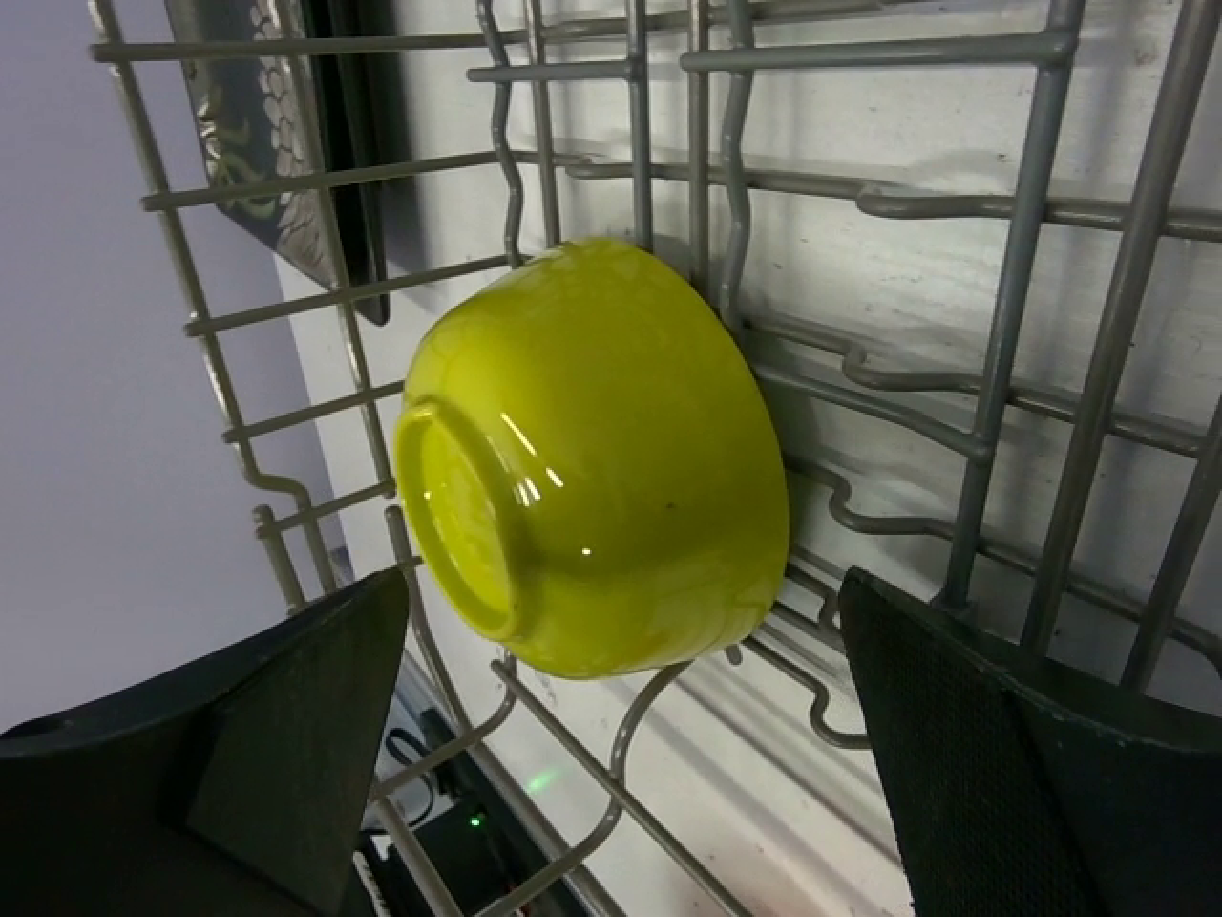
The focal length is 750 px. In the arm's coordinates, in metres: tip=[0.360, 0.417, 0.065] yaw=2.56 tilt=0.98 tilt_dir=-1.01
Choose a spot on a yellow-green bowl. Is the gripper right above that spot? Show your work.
Yellow-green bowl: at (587, 457)
Where the gripper would land: (619, 560)
Offset right in the image ≈ -0.007 m
Offset up in the image ≈ 0.021 m
Image right, in the arm's axes = (cos(yaw), sin(yaw)) = (cos(2.56), sin(2.56)) = (-0.836, 0.549)
Image up, in the arm's axes = (-sin(yaw), cos(yaw)) = (-0.549, -0.836)
Move = offset right × image right + offset up × image up = -0.007 × (-0.836, 0.549) + 0.021 × (-0.549, -0.836) = (-0.006, -0.021) m
New position = tip + move = (0.360, 0.417) + (-0.006, -0.021) = (0.354, 0.396) m
Length of the move = √((-0.006)² + (-0.021)²) = 0.022 m
Lined up (within 0.02 m)? 0.022 ≥ 0.02, so no
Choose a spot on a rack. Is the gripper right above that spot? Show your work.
Rack: at (1142, 218)
Where the gripper would land: (619, 560)
Offset right in the image ≈ 0.057 m
Offset up in the image ≈ 0.070 m
Image right, in the arm's axes = (cos(yaw), sin(yaw)) = (cos(2.56), sin(2.56)) = (-0.836, 0.549)
Image up, in the arm's axes = (-sin(yaw), cos(yaw)) = (-0.549, -0.836)
Move = offset right × image right + offset up × image up = 0.057 × (-0.836, 0.549) + 0.070 × (-0.549, -0.836) = (-0.086, -0.027) m
New position = tip + move = (0.360, 0.417) + (-0.086, -0.027) = (0.274, 0.390) m
Length of the move = √((-0.086)² + (-0.027)²) = 0.090 m
Lined up (within 0.02 m)? 0.090 ≥ 0.02, so no
